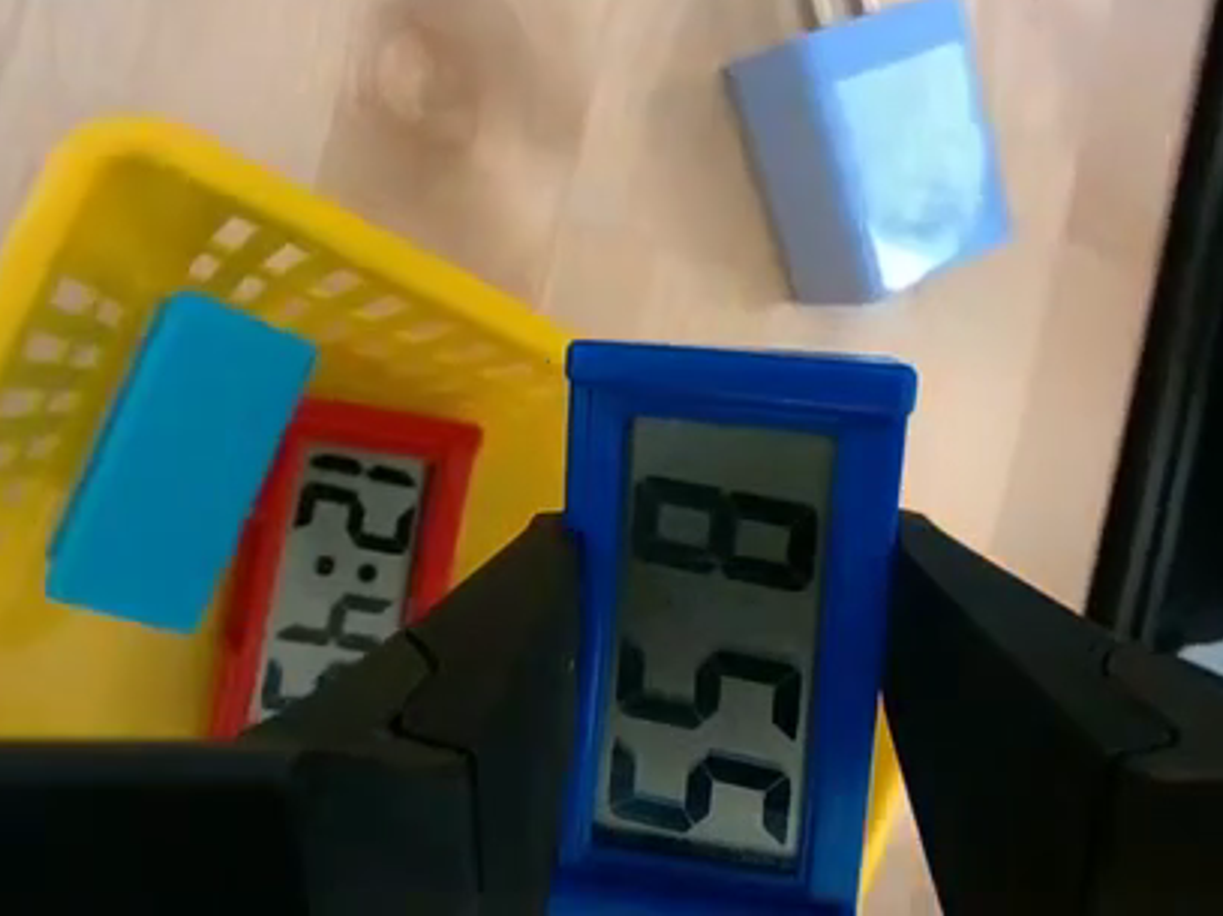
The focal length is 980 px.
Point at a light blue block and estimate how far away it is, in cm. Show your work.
Location: (178, 461)
Edges: (111, 613), (242, 313)
Size in the image = √((242 - 111)² + (613 - 313)²) = 327 px
True size ≈ 3.6 cm
Depth = focal length · true size / size in the image = 980 · 3.6 / 327 = 10.8 cm
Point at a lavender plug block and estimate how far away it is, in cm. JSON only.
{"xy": [869, 145], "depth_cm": 20.1}
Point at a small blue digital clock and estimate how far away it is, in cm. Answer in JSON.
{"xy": [731, 599], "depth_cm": 9.3}
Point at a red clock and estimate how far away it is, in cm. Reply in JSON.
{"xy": [350, 572], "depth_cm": 15.9}
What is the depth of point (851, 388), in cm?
9.0
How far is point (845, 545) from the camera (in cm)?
9.2
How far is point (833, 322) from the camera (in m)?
0.233
